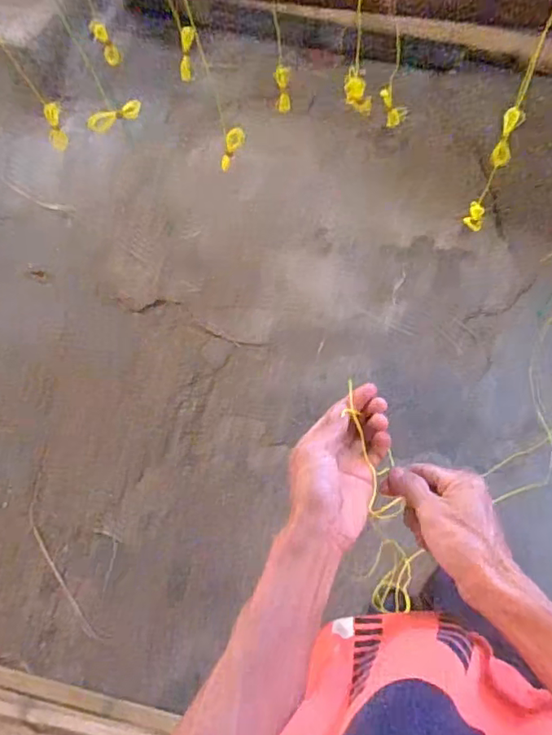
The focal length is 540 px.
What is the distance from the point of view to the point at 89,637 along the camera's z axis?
1.21 metres

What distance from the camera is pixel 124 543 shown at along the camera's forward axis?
1.26 m

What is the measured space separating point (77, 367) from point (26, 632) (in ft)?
2.02

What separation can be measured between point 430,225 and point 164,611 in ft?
3.64

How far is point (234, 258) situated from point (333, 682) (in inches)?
47.95

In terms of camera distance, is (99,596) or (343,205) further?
(343,205)

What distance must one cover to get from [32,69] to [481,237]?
4.012 ft

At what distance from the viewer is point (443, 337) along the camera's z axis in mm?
1308

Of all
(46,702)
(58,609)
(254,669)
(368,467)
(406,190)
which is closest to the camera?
(254,669)

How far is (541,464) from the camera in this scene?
1.20 meters

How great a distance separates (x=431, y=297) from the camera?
132.7cm

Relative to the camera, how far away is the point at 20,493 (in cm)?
131.9

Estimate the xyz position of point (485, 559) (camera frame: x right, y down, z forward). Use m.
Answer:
(0.135, 0.124, 0.348)

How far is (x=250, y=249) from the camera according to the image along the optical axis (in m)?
1.44

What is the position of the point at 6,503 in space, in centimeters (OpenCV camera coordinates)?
(-65.7, 33.2, 131.9)

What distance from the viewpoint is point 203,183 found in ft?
4.78

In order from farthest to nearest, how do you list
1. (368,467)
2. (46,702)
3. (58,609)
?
(58,609) → (46,702) → (368,467)

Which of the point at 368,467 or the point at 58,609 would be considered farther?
the point at 58,609

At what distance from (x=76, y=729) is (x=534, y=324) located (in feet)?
4.23

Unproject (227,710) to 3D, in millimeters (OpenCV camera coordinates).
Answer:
(-28, 200, 315)

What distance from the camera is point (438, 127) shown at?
1.34 meters

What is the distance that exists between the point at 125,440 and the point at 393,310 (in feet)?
2.39

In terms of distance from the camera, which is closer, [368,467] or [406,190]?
[368,467]
